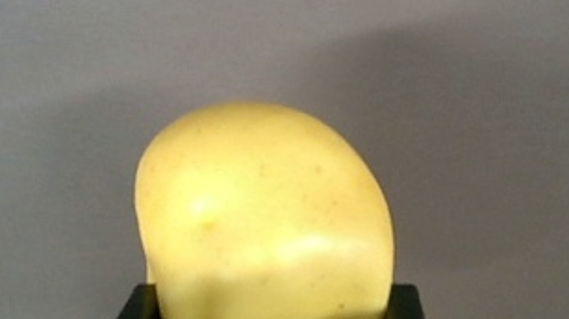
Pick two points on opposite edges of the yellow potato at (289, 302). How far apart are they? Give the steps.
Real span: about 4.7 cm
Edges: (163, 317), (387, 292)
Span in pixels = sqrt((387 - 163)^2 + (317 - 292)^2) = 225 px
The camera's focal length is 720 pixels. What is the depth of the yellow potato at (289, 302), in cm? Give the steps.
Depth = focal length * real span / span in pixels = 720 * 4.7 / 225 = 15.0 cm
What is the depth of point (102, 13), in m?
0.239
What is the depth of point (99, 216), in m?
0.260
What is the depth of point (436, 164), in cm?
25.8
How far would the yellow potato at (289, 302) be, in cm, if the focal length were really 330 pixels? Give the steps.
Depth = focal length * real span / span in pixels = 330 * 4.7 / 225 = 6.9 cm
